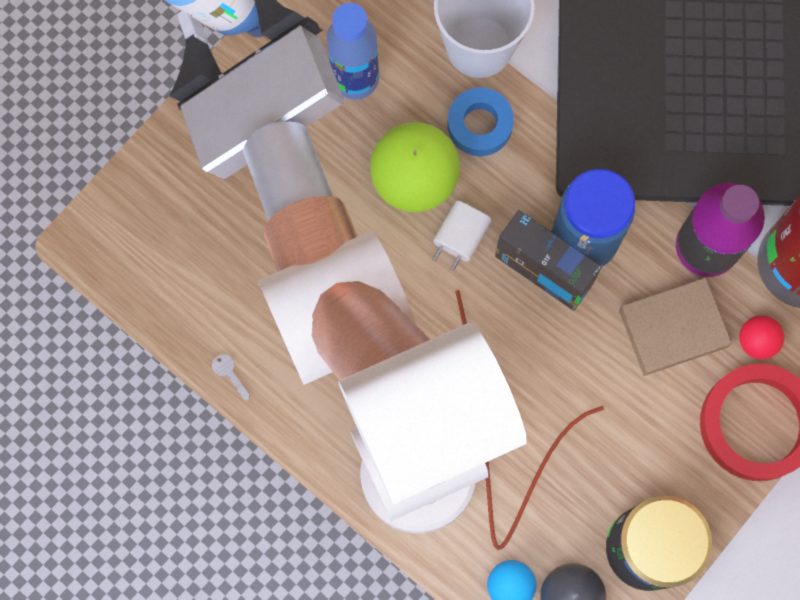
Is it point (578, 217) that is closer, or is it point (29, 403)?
point (578, 217)

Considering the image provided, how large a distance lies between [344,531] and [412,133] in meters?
0.79

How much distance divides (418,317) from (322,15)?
1.019 feet

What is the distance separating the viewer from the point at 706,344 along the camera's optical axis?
134.2 cm

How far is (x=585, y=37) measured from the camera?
1417 millimetres

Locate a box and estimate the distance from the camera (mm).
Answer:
[546, 260], 1304 mm

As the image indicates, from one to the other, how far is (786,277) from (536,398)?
0.24m

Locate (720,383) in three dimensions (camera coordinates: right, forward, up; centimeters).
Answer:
(28.5, 133.1, -7.4)

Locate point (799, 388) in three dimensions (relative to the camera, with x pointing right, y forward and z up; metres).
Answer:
(0.355, 1.330, -0.079)

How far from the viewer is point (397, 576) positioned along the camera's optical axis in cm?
196.5

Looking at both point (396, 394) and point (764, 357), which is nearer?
point (396, 394)

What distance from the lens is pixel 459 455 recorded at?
834 mm

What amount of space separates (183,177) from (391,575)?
2.501 ft

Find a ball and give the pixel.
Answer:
(761,337)

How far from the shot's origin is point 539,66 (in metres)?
1.43

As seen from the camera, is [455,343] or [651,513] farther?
[651,513]

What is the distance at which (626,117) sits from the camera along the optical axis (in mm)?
1399

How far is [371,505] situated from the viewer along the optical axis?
1.30 metres

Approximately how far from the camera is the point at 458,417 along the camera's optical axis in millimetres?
824
